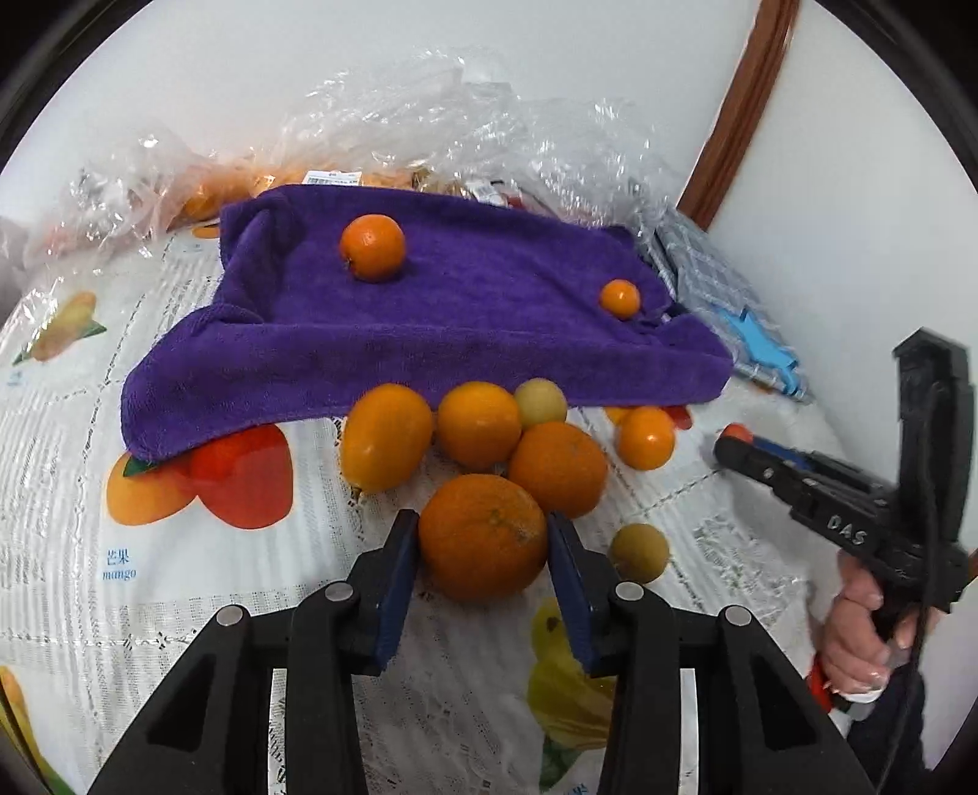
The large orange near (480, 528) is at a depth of 100 millimetres.
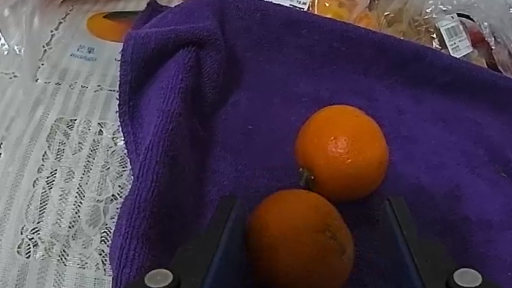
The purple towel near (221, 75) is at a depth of 187 millimetres.
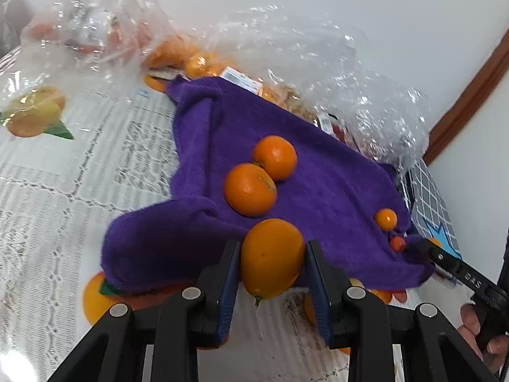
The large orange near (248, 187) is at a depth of 173 millimetres.
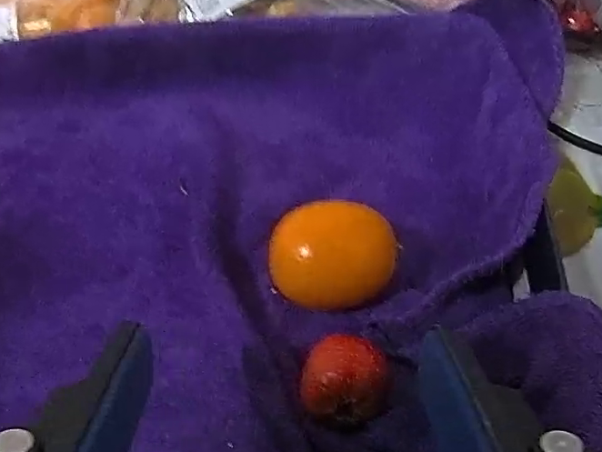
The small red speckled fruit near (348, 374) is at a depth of 127 millimetres.
